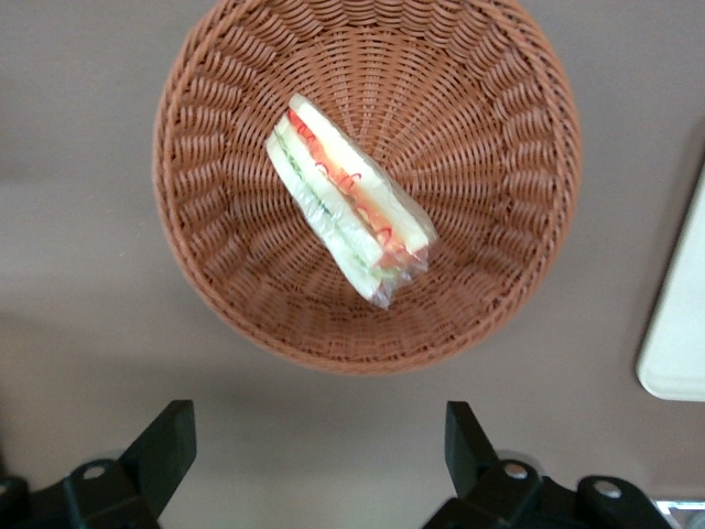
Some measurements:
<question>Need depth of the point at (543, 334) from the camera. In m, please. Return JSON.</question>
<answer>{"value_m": 0.391}</answer>
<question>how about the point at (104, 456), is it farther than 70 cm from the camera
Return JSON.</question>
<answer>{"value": false}</answer>
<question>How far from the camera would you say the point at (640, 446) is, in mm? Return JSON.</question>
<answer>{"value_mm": 434}</answer>
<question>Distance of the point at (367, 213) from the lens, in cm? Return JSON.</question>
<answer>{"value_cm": 24.6}</answer>
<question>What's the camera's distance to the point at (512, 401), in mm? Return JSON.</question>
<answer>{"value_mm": 418}</answer>
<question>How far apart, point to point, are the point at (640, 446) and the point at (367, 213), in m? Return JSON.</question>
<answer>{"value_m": 0.402}</answer>
